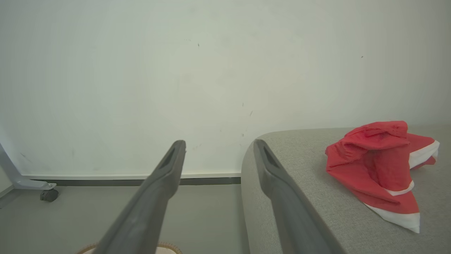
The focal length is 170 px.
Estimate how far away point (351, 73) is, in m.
0.583
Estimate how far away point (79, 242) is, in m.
0.585
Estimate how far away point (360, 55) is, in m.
0.555
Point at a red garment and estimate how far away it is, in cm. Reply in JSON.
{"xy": [373, 156], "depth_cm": 26.6}
